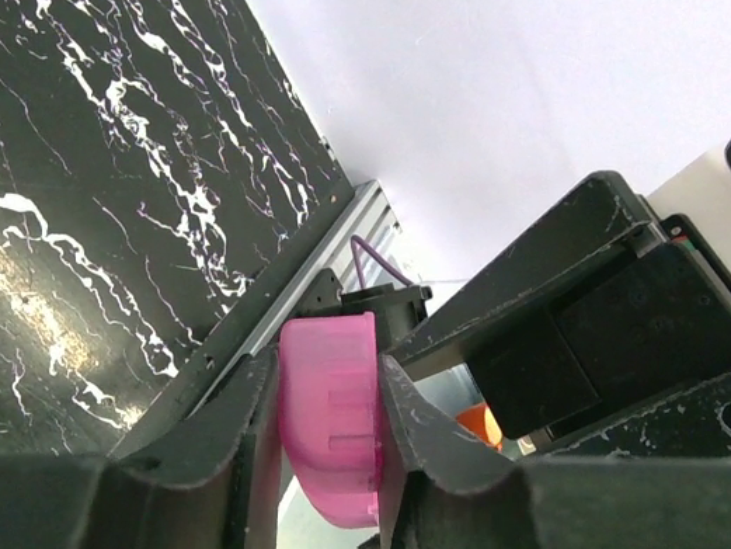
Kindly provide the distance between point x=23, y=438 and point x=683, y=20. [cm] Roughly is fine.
70cm
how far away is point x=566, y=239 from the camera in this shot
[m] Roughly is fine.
0.17m
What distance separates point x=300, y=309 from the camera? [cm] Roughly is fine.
58cm
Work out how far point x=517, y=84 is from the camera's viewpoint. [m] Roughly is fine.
0.67m
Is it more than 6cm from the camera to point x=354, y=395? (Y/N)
Y
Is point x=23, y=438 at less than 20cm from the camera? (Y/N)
N
